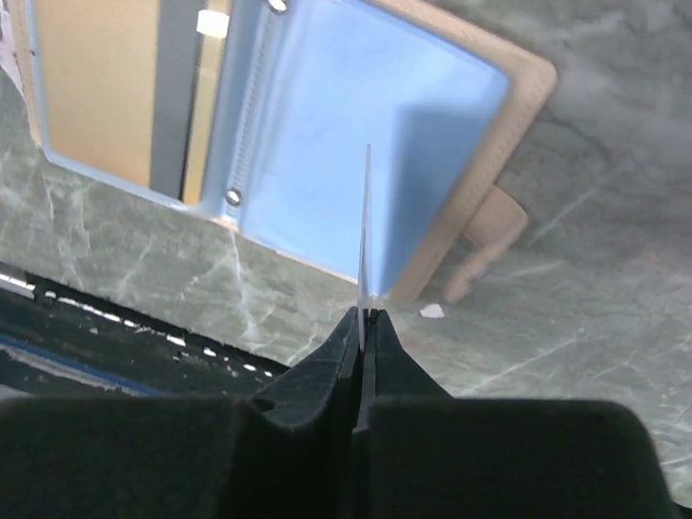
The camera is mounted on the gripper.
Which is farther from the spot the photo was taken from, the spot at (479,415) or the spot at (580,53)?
the spot at (580,53)
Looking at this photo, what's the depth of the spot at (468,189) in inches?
6 inches
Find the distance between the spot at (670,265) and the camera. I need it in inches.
6 inches
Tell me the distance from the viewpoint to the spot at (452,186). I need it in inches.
6 inches
